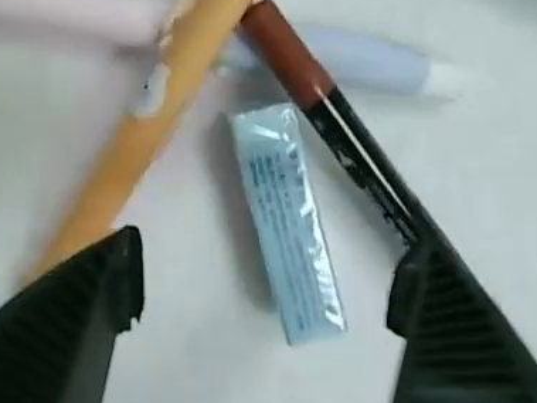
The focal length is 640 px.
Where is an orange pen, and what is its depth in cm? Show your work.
Location: (210, 12)
Edges: (163, 36), (211, 66)
Size in the image = √((211 - 163)² + (66 - 36)²) = 57 px
Physical size ≈ 1.5 cm
Distance from the camera = focal length × physical size / size in the image = 640 × 1.5 / 57 = 16.8 cm
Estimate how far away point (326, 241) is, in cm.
19.1
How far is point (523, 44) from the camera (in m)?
0.18
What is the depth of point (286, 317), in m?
0.18
